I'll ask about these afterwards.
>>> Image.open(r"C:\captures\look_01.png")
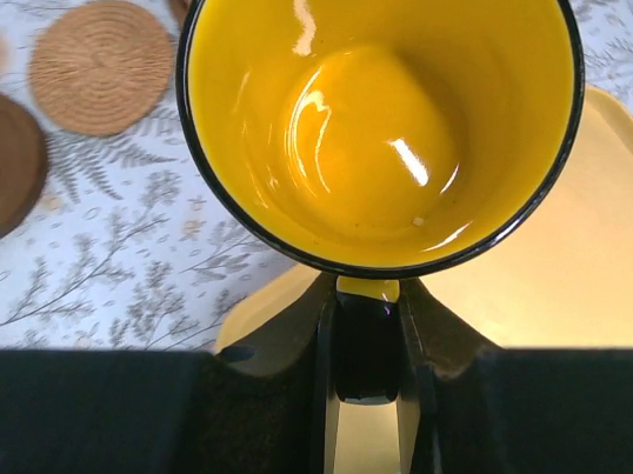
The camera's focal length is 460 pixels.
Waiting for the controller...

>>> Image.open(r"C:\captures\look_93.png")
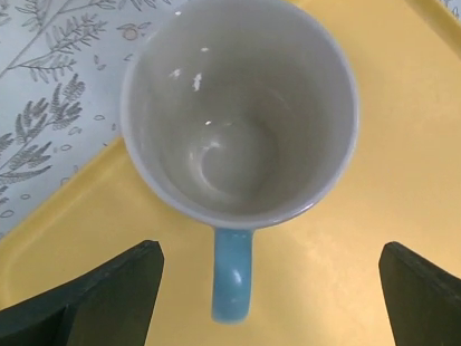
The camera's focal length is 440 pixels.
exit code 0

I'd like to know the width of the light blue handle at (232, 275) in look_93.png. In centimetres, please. About 1.2 cm.
